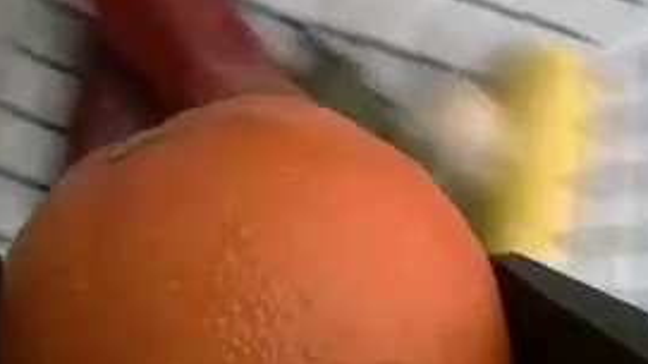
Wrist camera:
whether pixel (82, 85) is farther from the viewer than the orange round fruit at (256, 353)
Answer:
Yes
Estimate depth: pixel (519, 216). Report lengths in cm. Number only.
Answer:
33.0
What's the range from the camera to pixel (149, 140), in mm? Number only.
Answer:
91
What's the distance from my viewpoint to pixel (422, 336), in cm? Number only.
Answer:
8.4
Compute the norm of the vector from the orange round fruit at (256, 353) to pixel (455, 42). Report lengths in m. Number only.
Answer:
0.324
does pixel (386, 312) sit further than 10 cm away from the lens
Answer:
No
